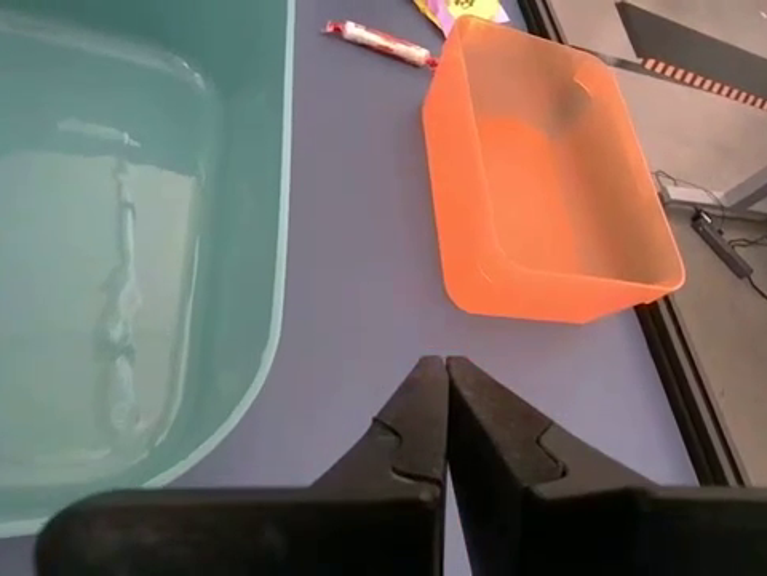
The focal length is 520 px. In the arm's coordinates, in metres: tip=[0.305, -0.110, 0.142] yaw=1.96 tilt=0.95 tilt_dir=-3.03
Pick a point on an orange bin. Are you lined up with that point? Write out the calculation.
Orange bin: at (558, 248)
Where the gripper would land if it went straight down: (303, 493)
Offset right in the picture ~ 0.160 m
Offset up in the picture ~ 0.167 m
Picture right, in the arm's axes = (cos(yaw), sin(yaw)) = (cos(1.96), sin(1.96)) = (-0.379, 0.925)
Picture up, in the arm's axes = (-sin(yaw), cos(yaw)) = (-0.925, -0.379)
Move = offset right * picture right + offset up * picture up = 0.160 * (-0.379, 0.925) + 0.167 * (-0.925, -0.379) = (-0.215, 0.085) m
Target = tip + move = (0.305, -0.110) + (-0.215, 0.085) = (0.090, -0.025) m
Distance to move = sqrt((-0.215)**2 + 0.085**2) = 0.231 m
Lined up (within 0.02 m)? 0.231 >= 0.02, so no
